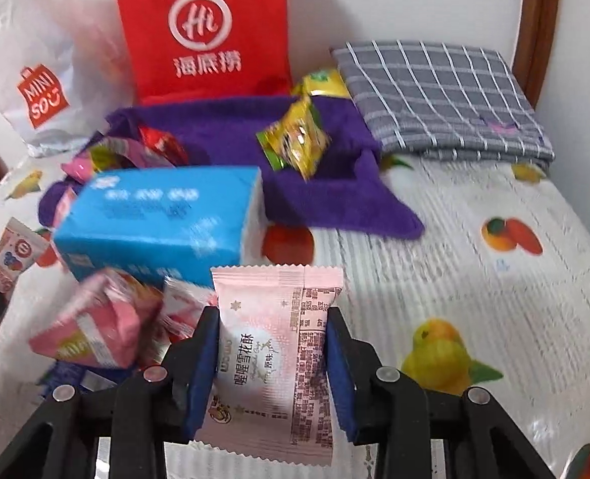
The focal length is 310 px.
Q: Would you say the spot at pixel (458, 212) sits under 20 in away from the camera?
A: yes
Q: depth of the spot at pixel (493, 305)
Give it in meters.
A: Approximately 0.209 m.
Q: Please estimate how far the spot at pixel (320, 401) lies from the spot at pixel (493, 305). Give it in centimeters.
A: Close to 18.5 cm.
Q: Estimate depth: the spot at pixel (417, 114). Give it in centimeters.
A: Depth: 36.1 cm.
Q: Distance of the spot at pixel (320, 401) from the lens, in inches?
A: Maybe 3.9 in.
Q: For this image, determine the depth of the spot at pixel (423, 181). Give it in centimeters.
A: That's 32.0 cm.
